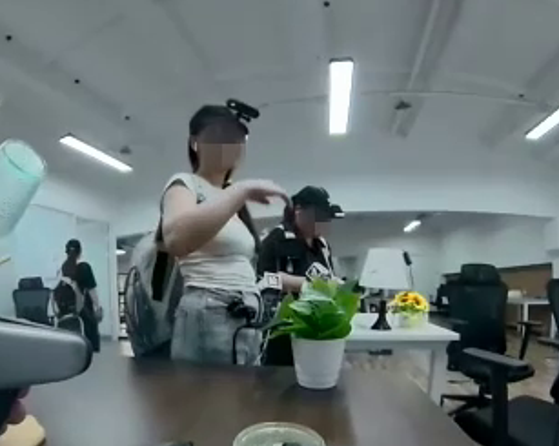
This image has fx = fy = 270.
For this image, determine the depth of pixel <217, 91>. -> 3.74 m
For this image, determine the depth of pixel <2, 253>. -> 2.54 m
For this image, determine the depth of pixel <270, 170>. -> 4.67 m
